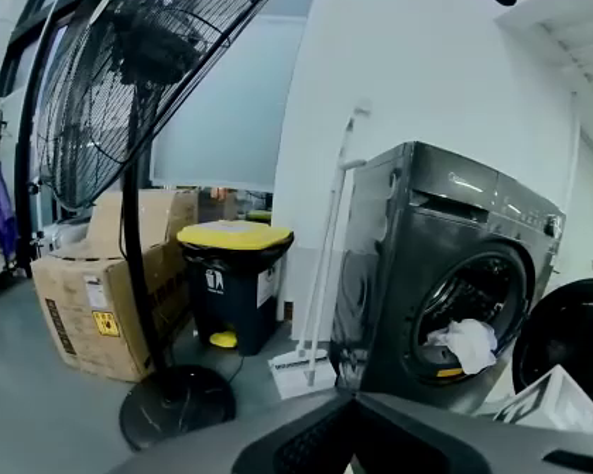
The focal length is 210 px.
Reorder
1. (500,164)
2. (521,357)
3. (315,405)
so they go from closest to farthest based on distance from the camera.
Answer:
1. (315,405)
2. (521,357)
3. (500,164)

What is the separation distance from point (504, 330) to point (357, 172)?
753 mm

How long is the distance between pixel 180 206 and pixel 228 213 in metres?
0.56

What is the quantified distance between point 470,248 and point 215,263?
818 mm

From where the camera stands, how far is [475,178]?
33.9 centimetres

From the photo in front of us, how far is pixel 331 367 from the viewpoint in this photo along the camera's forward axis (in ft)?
2.49

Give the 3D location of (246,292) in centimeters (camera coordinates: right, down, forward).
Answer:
(-20.4, 21.5, 84.3)

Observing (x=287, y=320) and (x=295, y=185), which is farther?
(x=287, y=320)

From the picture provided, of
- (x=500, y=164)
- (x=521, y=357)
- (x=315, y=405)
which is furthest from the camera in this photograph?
(x=500, y=164)

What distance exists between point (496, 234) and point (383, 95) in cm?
99.9

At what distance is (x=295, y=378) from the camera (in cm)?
69.5

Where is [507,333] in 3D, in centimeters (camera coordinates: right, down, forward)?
(64.9, 27.4, 40.9)

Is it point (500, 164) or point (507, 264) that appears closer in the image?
point (507, 264)

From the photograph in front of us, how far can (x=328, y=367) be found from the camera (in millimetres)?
755

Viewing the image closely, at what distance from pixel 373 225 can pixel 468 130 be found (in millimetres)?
1140

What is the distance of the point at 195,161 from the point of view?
1.45 metres

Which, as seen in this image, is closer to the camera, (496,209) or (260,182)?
(496,209)

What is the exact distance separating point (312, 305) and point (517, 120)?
183.6cm

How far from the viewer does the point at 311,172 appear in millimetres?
1079

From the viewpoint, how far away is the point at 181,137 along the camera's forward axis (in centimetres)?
142.0

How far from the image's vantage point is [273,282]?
1.01 meters

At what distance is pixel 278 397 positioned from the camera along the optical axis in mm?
677

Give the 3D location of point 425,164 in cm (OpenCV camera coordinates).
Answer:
(22.9, -14.6, 35.1)
